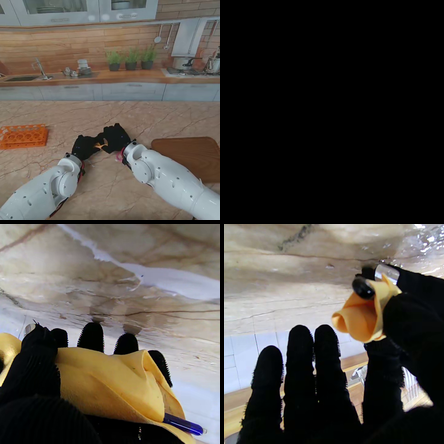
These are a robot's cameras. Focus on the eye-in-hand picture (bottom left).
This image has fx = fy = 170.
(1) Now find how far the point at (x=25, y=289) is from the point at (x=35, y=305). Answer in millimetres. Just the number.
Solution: 31
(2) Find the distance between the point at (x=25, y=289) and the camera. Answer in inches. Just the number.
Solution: 4.1
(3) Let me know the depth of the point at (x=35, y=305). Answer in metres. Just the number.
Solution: 0.134
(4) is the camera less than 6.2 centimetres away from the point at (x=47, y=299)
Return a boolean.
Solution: False
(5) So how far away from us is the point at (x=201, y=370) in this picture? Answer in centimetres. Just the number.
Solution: 20.1
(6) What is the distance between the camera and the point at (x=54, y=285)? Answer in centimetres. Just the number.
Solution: 8.7
